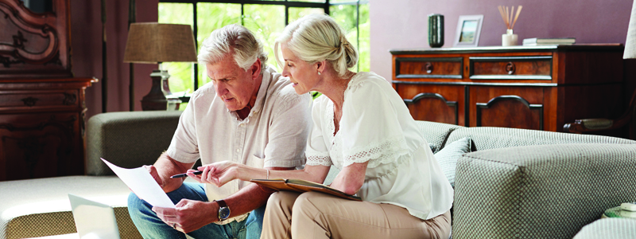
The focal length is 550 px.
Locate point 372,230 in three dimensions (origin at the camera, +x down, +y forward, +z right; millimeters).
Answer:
(261, 1284, 128)

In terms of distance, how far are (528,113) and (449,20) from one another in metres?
1.51

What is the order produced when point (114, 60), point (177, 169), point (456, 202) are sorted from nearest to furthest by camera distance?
point (456, 202), point (177, 169), point (114, 60)

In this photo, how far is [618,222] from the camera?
952 millimetres

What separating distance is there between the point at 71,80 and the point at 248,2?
248 cm

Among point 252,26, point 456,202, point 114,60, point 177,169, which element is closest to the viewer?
point 456,202

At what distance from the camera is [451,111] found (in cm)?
355

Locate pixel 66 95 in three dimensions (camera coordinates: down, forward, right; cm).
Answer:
(-15, 334, -154)

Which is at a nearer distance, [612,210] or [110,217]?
[612,210]

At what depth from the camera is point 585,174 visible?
47.0 inches

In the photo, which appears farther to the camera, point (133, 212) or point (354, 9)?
point (354, 9)

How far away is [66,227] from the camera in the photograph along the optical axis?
6.35ft

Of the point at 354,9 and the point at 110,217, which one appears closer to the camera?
the point at 110,217

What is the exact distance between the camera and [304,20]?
142cm

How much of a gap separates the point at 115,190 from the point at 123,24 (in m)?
2.54

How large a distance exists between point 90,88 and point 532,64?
3.29 m

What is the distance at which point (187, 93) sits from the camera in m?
5.27

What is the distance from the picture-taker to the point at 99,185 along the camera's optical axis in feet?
7.77

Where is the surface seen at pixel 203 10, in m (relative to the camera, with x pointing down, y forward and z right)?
(-1.05, 5.29, -1.11)

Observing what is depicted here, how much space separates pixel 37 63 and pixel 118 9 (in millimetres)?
1172

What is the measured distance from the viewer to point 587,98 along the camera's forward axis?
10.2 feet

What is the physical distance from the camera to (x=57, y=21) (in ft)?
11.2

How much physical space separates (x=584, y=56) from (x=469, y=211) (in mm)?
2310
